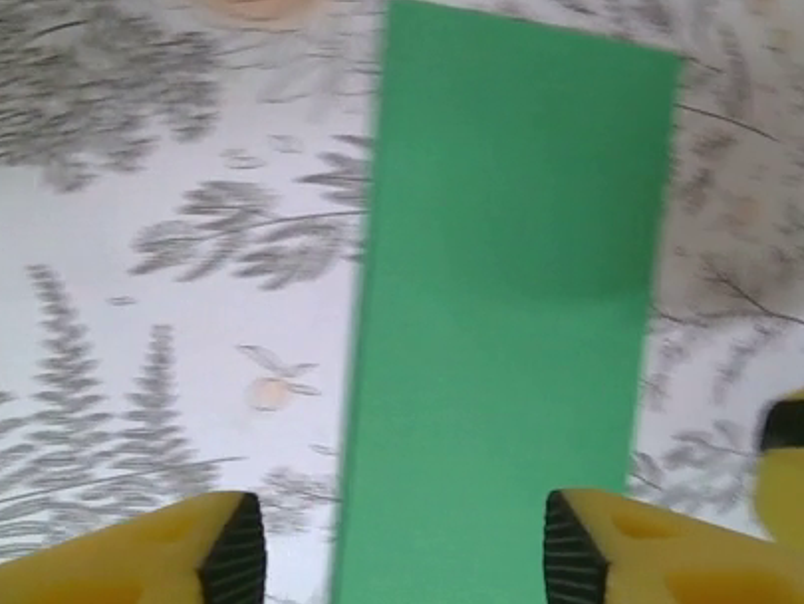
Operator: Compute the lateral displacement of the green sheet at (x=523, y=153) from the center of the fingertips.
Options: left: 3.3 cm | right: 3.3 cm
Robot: right: 3.3 cm
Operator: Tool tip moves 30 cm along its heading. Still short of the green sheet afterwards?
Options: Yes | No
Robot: No
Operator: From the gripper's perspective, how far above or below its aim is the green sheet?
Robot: Up: 0.3 cm
